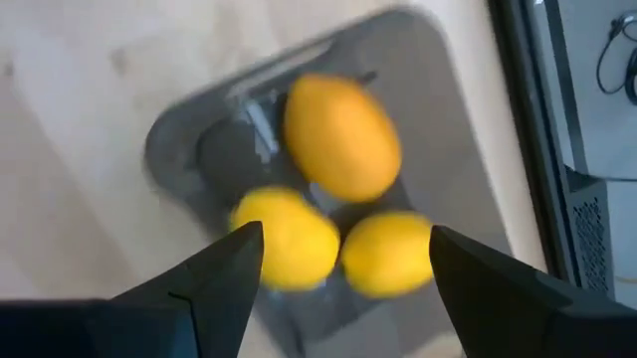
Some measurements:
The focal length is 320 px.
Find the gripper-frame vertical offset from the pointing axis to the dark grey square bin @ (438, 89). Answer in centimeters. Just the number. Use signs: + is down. -3.7
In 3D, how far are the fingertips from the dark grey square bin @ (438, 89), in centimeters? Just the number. 15.9
